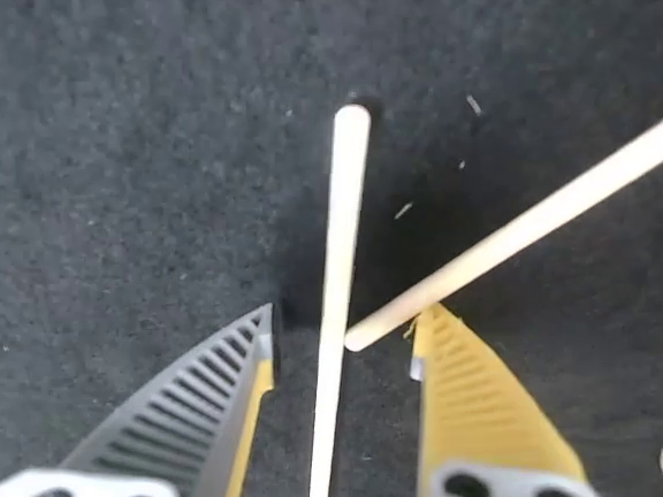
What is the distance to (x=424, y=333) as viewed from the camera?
11.5 cm

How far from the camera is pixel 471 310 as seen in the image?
0.13 m

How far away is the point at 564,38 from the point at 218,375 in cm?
8.7

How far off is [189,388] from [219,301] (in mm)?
31

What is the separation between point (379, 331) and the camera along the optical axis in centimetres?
12.9

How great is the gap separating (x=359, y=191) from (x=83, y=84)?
0.188 feet

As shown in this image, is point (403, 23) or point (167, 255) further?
point (167, 255)

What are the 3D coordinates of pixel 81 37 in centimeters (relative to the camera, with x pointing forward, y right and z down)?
(9.2, -4.5, -3.8)

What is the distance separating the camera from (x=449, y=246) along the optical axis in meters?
0.12

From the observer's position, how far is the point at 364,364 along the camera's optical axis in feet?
0.45

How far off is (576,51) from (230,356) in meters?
0.09

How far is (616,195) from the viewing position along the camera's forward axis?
108 mm

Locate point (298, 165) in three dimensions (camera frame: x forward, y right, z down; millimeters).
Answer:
(105, -7, -17)

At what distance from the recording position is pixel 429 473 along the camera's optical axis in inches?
3.10

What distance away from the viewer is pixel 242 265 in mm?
120

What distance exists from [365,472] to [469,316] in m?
0.07

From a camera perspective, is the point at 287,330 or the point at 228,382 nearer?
the point at 228,382

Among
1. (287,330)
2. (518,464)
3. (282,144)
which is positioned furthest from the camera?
(287,330)

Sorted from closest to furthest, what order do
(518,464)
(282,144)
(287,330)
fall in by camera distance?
(518,464)
(282,144)
(287,330)

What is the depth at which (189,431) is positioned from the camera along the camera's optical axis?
88mm

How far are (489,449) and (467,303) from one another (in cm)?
4.6

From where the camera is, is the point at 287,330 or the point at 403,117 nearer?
the point at 403,117

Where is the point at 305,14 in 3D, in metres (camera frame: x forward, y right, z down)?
(0.089, -0.004, -0.040)
